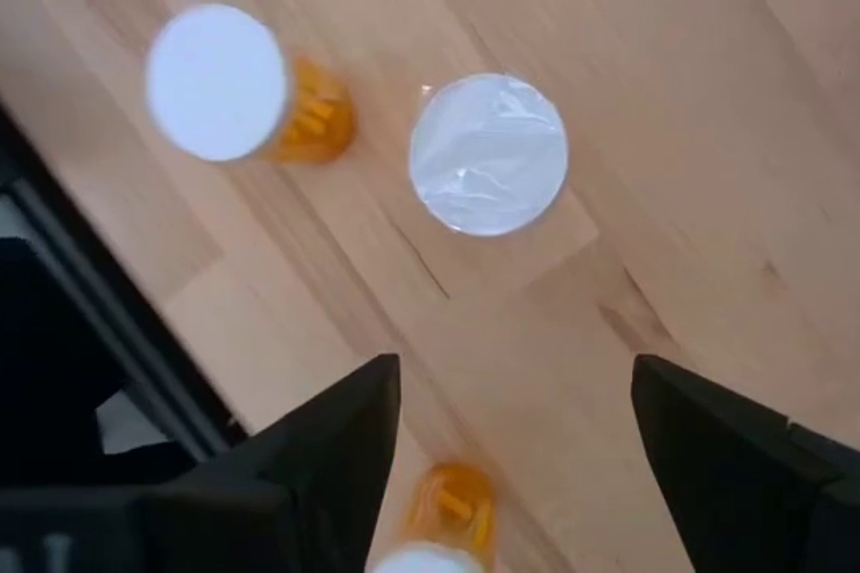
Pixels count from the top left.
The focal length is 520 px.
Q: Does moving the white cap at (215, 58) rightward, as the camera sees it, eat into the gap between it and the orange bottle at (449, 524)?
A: yes
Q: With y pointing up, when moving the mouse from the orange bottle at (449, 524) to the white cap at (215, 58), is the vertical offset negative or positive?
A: positive
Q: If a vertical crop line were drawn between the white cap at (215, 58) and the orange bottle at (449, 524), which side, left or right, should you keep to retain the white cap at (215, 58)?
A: left
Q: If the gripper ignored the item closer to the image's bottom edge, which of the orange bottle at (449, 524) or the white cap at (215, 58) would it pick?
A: the white cap
